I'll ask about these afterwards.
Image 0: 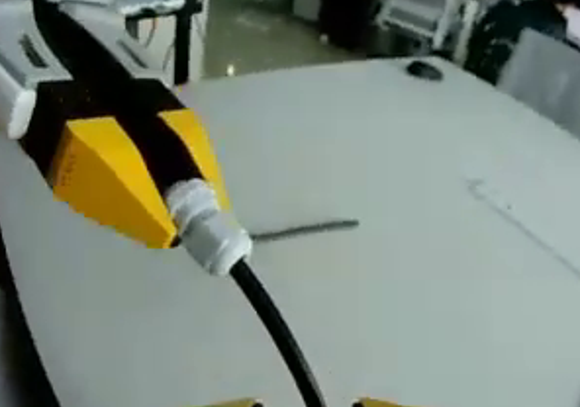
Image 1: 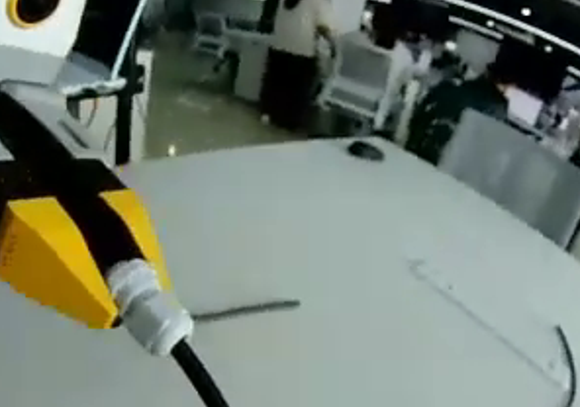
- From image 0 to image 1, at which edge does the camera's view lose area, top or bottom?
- Bottom.
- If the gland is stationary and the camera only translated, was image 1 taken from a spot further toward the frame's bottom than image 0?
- No.
